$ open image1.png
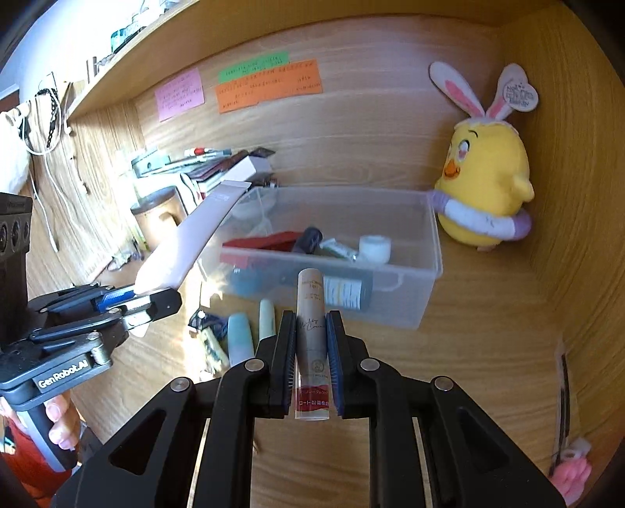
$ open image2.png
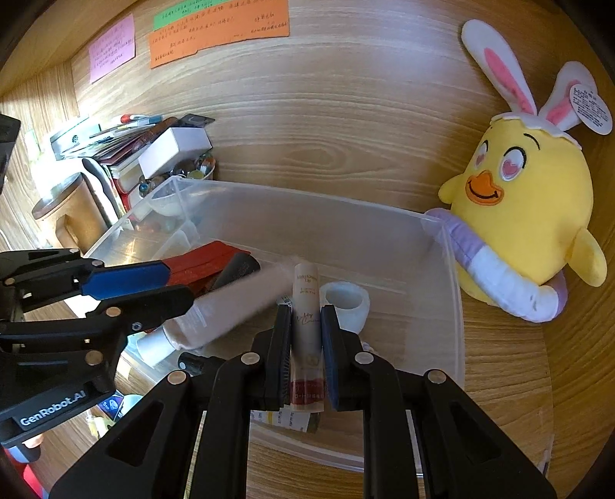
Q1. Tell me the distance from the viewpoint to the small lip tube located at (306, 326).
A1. The distance between the lens and the small lip tube located at (306, 326) is 0.111 m.

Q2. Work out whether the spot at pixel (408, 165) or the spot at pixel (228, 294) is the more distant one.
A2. Comparing how far the spot at pixel (408, 165) and the spot at pixel (228, 294) are from the camera, the farther is the spot at pixel (408, 165).

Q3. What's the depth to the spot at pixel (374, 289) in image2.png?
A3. The estimated depth of the spot at pixel (374, 289) in image2.png from the camera is 0.202 m.

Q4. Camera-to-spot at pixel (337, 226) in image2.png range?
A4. The camera's distance to the spot at pixel (337, 226) in image2.png comes out to 0.188 m.

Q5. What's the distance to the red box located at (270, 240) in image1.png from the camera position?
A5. The camera sees the red box located at (270, 240) in image1.png at a depth of 0.300 m.

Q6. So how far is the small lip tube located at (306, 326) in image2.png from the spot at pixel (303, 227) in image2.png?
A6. The segment joining the small lip tube located at (306, 326) in image2.png and the spot at pixel (303, 227) in image2.png has a length of 0.105 m.

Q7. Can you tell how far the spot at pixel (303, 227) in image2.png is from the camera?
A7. The camera's distance to the spot at pixel (303, 227) in image2.png comes out to 0.199 m.

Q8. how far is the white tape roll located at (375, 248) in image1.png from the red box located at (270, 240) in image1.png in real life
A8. The real-world distance between the red box located at (270, 240) in image1.png and the white tape roll located at (375, 248) in image1.png is approximately 0.129 m.

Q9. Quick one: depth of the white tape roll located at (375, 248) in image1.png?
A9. The white tape roll located at (375, 248) in image1.png appears at a camera distance of 0.263 m.

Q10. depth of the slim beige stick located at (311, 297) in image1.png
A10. From where the picture was taken, the slim beige stick located at (311, 297) in image1.png is about 0.126 m away.

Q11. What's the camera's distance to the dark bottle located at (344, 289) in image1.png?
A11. The range from the camera to the dark bottle located at (344, 289) in image1.png is 0.207 m.

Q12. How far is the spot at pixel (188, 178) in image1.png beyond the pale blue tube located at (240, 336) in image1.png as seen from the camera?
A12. Compared with the pale blue tube located at (240, 336) in image1.png, the spot at pixel (188, 178) in image1.png is farther from the lens by 0.143 m.

